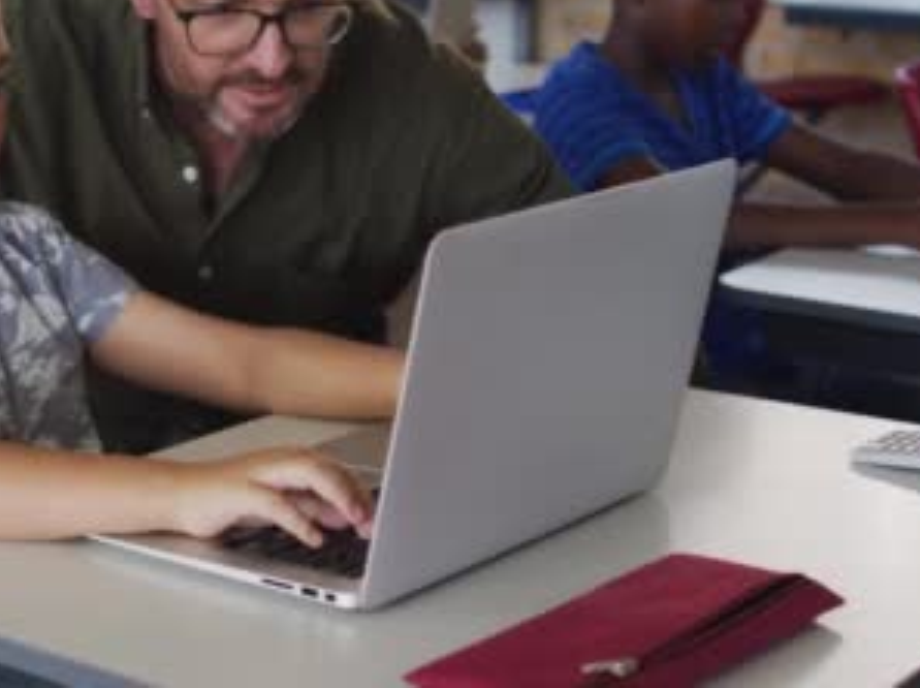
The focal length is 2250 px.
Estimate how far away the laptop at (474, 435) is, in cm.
136.1
